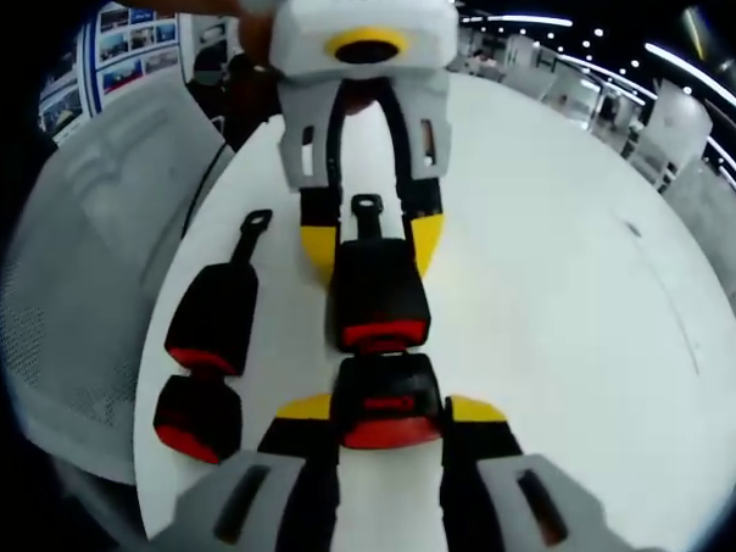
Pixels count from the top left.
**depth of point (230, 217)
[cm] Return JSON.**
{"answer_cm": 23.4}

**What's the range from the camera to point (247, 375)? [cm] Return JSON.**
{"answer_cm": 13.9}

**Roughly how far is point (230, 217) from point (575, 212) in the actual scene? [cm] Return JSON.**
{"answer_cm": 42.0}

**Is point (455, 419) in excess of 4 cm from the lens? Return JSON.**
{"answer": true}

